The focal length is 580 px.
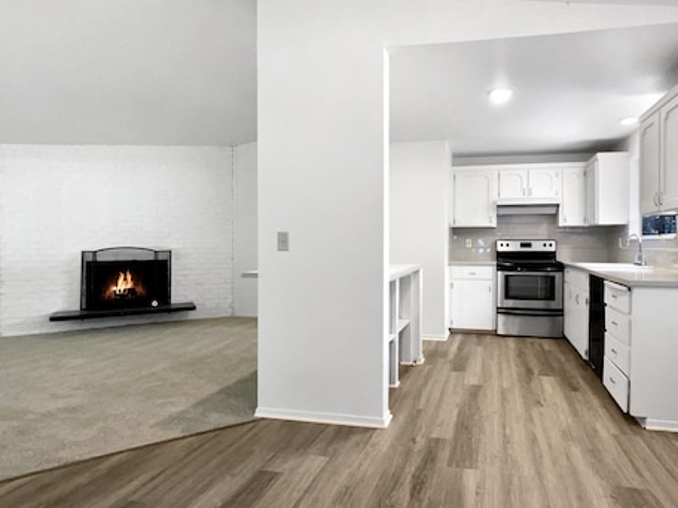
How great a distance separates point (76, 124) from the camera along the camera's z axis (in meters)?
6.52

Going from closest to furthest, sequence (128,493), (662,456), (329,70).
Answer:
(128,493) < (662,456) < (329,70)

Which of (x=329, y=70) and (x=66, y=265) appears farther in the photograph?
(x=66, y=265)

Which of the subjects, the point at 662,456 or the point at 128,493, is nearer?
the point at 128,493

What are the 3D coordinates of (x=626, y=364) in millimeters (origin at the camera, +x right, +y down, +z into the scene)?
(1753, 680, 3543)

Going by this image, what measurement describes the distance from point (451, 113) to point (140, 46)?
272 cm

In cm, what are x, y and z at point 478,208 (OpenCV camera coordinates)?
(177, -57, 748)

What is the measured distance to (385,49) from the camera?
343cm

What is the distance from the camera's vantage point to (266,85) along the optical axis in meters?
3.53

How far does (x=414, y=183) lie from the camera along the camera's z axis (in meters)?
6.72

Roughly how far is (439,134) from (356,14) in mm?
3044

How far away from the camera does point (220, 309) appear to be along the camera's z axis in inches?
329

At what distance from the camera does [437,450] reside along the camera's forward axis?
9.70 ft

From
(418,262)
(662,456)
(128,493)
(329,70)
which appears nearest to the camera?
(128,493)

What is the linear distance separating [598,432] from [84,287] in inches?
251

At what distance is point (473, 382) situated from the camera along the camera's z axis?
178 inches

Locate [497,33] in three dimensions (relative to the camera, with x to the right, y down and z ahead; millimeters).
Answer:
(889, -1238, 3358)

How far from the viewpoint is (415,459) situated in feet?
9.27

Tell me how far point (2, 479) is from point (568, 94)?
15.3 ft

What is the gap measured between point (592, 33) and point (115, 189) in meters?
6.23

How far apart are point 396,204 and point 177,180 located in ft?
10.6

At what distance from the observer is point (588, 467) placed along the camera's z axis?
2.75 metres

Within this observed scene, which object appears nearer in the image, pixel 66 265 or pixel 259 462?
pixel 259 462
